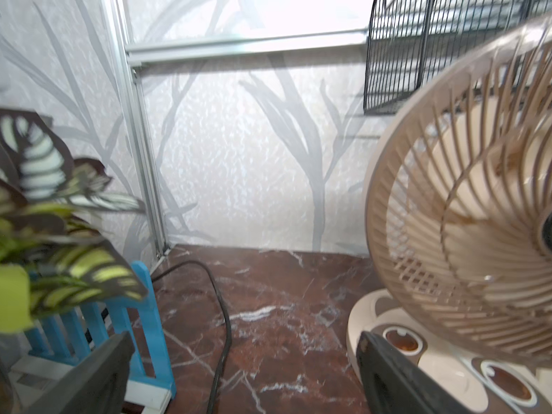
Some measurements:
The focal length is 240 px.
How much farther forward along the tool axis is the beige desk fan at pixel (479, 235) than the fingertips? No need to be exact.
Roughly 9 cm ahead of the tips.

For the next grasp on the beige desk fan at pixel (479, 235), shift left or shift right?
The beige desk fan at pixel (479, 235)? right.

